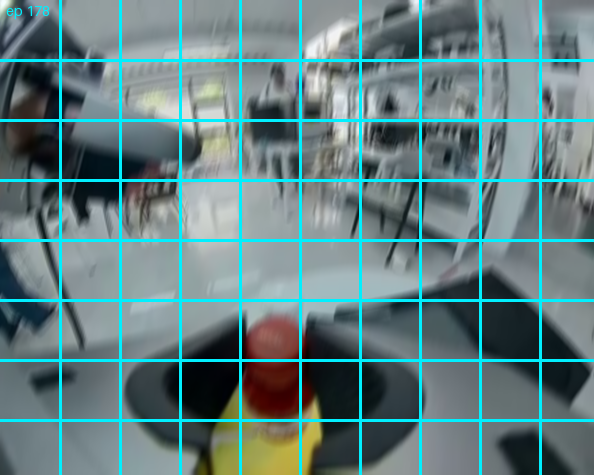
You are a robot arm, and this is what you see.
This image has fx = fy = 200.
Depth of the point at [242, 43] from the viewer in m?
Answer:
Approx. 3.07 metres.
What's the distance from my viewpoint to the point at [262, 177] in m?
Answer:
Approx. 4.04 metres.
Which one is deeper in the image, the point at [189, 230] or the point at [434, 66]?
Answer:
The point at [189, 230].
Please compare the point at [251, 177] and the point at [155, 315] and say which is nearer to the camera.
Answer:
The point at [155, 315].
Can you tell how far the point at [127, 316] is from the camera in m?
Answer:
Approx. 1.09 metres.
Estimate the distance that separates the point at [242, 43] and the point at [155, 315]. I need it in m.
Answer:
Approx. 4.98 metres.
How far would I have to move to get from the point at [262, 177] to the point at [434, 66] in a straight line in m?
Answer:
Approx. 3.42 metres.
